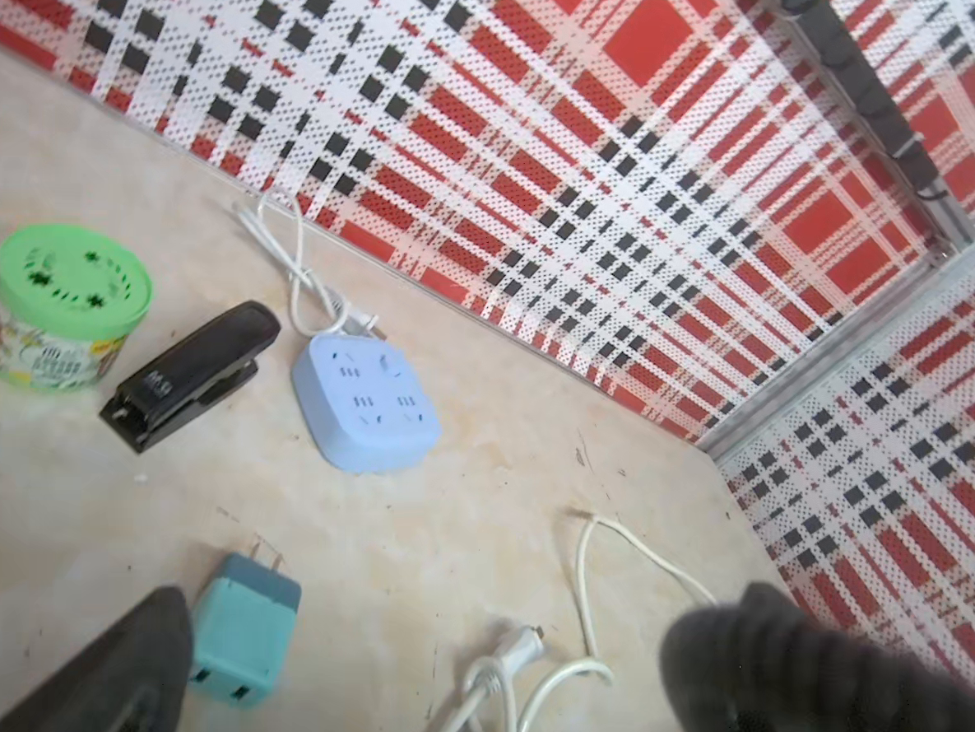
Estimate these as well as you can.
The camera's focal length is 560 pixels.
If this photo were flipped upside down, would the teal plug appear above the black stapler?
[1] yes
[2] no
1
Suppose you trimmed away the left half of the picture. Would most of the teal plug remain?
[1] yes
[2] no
2
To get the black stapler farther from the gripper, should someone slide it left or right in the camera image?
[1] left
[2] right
1
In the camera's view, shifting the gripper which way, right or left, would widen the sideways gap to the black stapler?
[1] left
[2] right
2
